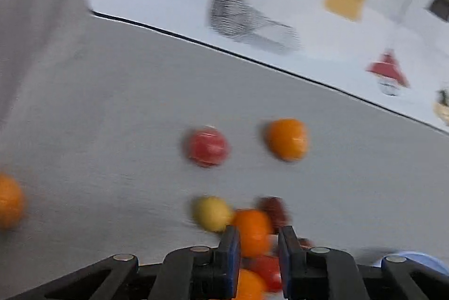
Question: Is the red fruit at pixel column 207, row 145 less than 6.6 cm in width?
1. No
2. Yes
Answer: 2. Yes

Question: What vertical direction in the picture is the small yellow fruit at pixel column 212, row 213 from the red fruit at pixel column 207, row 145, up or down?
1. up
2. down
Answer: 2. down

